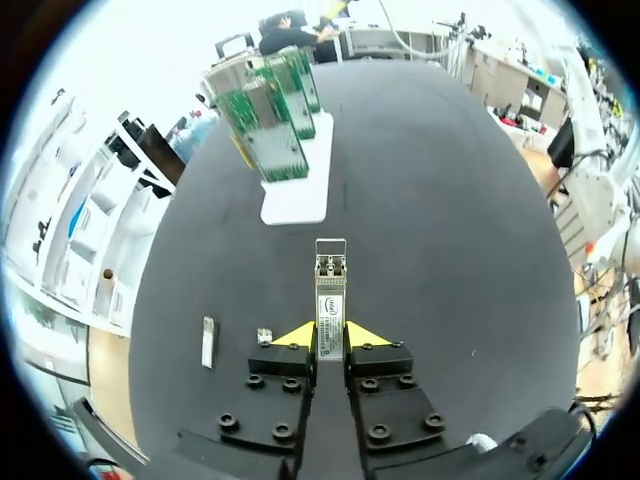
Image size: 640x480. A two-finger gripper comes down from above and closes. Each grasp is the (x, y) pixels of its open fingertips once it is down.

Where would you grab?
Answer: [[194, 335], [232, 343]]

